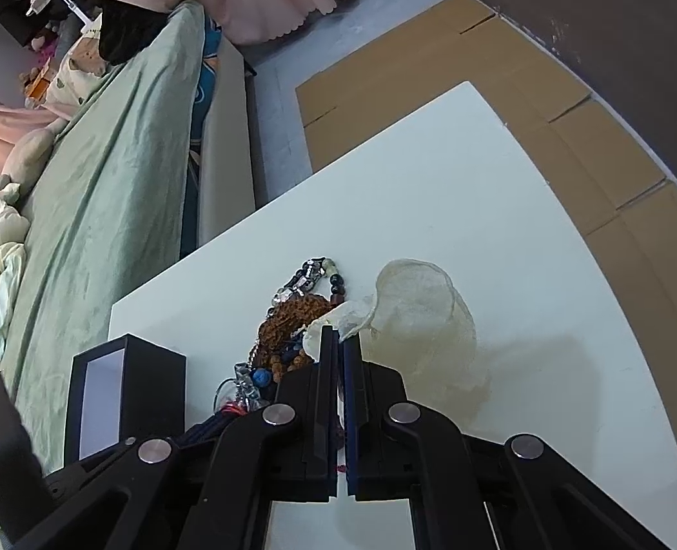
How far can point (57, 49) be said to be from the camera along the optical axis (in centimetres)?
150.1

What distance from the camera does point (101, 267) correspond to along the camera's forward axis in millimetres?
497

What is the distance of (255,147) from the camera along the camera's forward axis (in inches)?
47.73

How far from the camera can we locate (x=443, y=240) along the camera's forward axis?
22.8 centimetres

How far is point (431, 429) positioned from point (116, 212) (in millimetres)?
622

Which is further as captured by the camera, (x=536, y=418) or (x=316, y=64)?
(x=316, y=64)

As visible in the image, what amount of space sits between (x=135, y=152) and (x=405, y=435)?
72.8 centimetres

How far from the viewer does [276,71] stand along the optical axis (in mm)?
1415

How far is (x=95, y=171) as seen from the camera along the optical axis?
2.276ft

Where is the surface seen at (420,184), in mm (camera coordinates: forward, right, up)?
(252, 54, 59)

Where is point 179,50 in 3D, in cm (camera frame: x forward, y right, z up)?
(90.8, -44.4, 61.2)

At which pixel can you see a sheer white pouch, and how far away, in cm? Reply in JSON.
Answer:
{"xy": [425, 320], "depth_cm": 13.9}

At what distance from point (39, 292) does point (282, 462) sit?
0.818 meters

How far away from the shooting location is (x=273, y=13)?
51.89 inches

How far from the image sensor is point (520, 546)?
50 millimetres

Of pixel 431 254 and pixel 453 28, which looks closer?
pixel 431 254

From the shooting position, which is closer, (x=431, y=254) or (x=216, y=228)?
(x=431, y=254)

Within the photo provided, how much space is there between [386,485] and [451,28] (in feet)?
3.995
